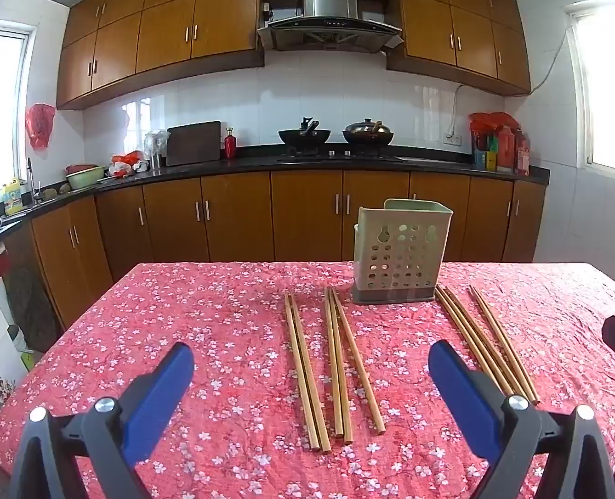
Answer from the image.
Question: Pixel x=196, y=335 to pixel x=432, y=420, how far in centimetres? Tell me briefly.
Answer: The estimated distance from pixel x=432, y=420 to pixel x=196, y=335 is 29.3 cm.

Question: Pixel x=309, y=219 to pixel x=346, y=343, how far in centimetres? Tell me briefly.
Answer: The estimated distance from pixel x=346, y=343 to pixel x=309, y=219 is 124.6 cm.

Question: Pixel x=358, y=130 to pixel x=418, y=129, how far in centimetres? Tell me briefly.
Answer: The estimated distance from pixel x=418, y=129 to pixel x=358, y=130 is 64.9 cm.

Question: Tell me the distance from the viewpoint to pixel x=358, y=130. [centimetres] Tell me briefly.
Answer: Pixel x=358, y=130 appears at a camera distance of 159.2 cm.

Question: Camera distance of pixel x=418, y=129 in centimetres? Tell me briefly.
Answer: Measured from the camera, pixel x=418, y=129 is 190.9 cm away.

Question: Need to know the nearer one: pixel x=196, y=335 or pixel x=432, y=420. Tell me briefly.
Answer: Between pixel x=196, y=335 and pixel x=432, y=420, the one closer to the camera is pixel x=432, y=420.

